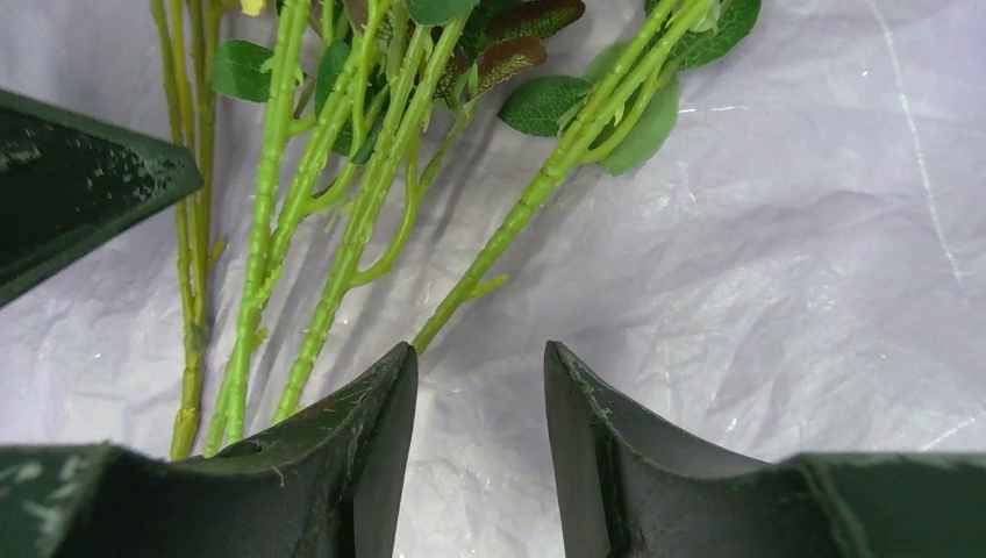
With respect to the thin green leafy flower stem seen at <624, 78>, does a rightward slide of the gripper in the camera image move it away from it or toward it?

Toward it.

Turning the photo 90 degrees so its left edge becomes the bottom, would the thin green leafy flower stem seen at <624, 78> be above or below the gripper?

Above.

